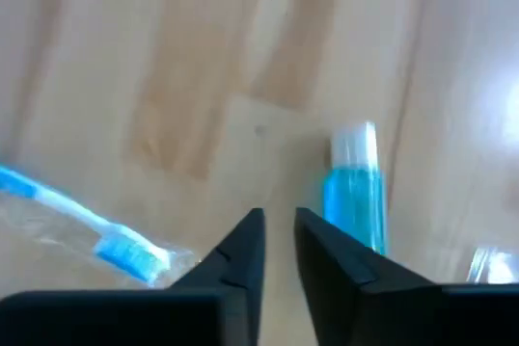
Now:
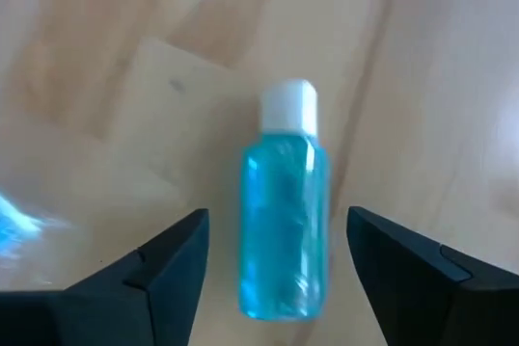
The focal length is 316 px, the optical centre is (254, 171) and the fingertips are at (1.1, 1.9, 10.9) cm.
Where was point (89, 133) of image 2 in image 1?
[196, 176]
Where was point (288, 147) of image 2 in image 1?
[357, 178]
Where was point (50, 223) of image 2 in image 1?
[181, 252]
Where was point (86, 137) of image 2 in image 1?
[194, 180]
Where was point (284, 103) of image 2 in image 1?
[356, 144]
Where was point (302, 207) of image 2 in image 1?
[369, 226]
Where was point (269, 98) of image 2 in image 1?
[340, 140]
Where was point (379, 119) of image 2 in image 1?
[416, 146]
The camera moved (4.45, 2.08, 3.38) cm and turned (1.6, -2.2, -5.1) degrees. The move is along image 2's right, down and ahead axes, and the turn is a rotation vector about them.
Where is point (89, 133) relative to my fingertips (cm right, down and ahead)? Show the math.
Same point in image 1: (196, 176)
Lens distortion: small
Corrected for the turn = (196, 176) rotated by (-1.6, 2.2, 5.1) degrees = (208, 180)
Disparity in x = 208 − 89 = 119 px
Pixels from centre = 208 − 254 = -46 px
Depth = (focal length × move right − pixels from centre × move ahead) ÷ disparity = (316 × 4.45 − (-46) × 3.38) ÷ 119 = (1406.2 − (-155.48)) ÷ 119 = 1561.68 ÷ 119 = 13.1 cm
Right of the camera = (x − centre x) × depth ÷ focal length = (89 − 254) × 13.1 ÷ 316 = -6.8 cm
Down from the camera = (y − centre y) × depth ÷ focal length = (133 − 171) × 13.1 ÷ 316 = -1.6 cm
Offset = (right, down, depth) − fingertips = (-6.8, -1.6, 13.1) − (1.1, 1.9, 10.9) = (-7.9, -3.5, 2.2) cm
Would the fingertips close on that exact spot? no
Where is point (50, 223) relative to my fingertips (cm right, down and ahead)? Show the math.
Same point in image 1: (181, 252)
Lens distortion: small
Corrected for the turn = (181, 252) rotated by (-1.6, 2.2, 5.1) degrees = (186, 254)
Disparity in x = 186 − 50 = 136 px
Pixels from centre = 186 − 254 = -68 px
Depth = (focal length × move right − pixels from centre × move ahead) ÷ disparity = (316 × 4.45 − (-68) × 3.38) ÷ 136 = (1406.2 − (-229.84)) ÷ 136 = 1636.04 ÷ 136 = 12.0 cm
Right of the camera = (x − centre x) × depth ÷ focal length = (50 − 254) × 12.0 ÷ 316 = -7.7 cm
Down from the camera = (y − centre y) × depth ÷ focal length = (223 − 171) × 12.0 ÷ 316 = 2.0 cm
Offset = (right, down, depth) − fingertips = (-7.7, 2.0, 12.0) − (1.1, 1.9, 10.9) = (-8.8, 0.1, 1.1) cm
Would the fingertips close on that exact spot? no
